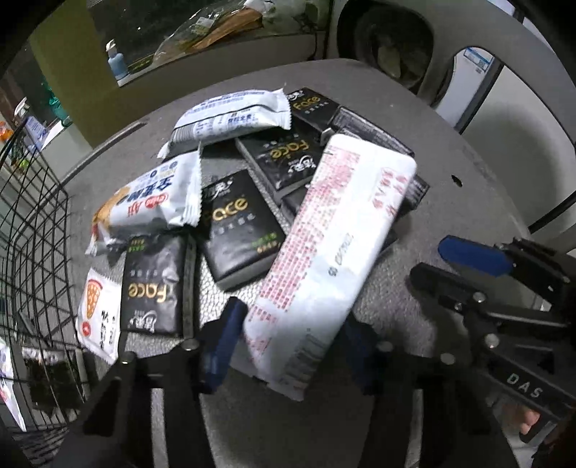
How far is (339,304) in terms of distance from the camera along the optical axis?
0.311ft

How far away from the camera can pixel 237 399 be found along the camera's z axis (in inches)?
4.23

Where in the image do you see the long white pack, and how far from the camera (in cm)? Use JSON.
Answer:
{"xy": [334, 245], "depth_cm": 10.1}

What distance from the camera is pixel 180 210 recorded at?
10.5 centimetres

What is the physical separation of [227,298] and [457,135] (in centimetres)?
33.1

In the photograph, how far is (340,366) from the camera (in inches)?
4.56

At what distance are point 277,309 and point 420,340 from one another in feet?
0.337

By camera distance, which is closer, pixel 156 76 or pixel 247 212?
pixel 247 212

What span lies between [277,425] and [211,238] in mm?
120

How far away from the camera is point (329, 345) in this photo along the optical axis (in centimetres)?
9.6

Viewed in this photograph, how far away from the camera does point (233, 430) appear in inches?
3.88

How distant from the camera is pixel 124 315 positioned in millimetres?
103

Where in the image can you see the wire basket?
(32, 234)

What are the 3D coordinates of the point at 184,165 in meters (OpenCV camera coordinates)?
(-0.060, -0.048, 0.116)

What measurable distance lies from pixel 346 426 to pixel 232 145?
0.230 metres

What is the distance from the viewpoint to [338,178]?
4.23 inches

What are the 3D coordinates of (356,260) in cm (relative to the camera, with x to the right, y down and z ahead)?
(3.2, 0.7, 9.6)

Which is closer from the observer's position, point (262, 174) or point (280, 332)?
point (280, 332)

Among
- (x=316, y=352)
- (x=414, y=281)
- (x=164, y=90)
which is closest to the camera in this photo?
(x=316, y=352)
